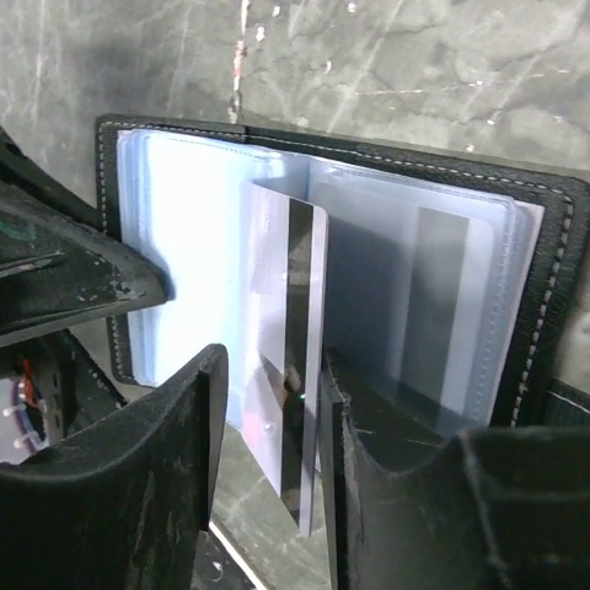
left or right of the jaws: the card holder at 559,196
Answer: right
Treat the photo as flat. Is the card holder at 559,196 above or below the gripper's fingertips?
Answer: above
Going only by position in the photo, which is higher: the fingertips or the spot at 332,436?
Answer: the fingertips
